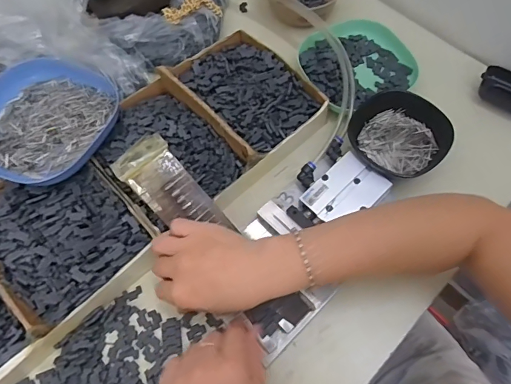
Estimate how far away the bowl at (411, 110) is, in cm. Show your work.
Opposite edges: (347, 135), (454, 135)
Physical size ~ 12.5 cm
Apparent size = 454 - 347 = 107 px
Focal length ~ 420 px
Distance = focal length * physical size / apparent size = 420 * 12.5 / 107 = 49.1 cm
